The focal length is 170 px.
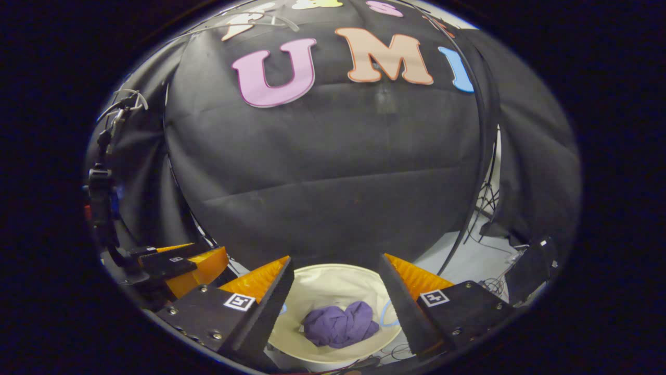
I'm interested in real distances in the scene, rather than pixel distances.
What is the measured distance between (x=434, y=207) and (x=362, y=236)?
0.352m

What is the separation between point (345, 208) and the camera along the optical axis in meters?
0.591

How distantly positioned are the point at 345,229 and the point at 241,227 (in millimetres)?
423

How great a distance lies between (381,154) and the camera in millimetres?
512

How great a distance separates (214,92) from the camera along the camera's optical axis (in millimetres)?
361

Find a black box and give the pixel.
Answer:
[530,268]

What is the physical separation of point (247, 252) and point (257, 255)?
1.93 inches

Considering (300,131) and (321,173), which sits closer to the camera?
(300,131)

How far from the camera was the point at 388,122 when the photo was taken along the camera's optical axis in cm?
46.6

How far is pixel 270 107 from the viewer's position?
421mm

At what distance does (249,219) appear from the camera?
1.872 ft

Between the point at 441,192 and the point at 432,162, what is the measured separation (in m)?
0.171

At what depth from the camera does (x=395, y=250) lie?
74.0 cm

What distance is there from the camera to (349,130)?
0.473 meters

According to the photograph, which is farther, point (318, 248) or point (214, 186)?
point (318, 248)

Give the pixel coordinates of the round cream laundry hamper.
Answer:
(333, 281)

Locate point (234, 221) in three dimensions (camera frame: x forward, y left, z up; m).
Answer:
(0.566, 0.397, -0.134)

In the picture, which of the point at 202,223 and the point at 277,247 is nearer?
the point at 202,223

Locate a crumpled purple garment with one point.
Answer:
[340,325]

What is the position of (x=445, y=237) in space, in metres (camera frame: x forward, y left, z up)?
(1.008, -0.840, -0.393)
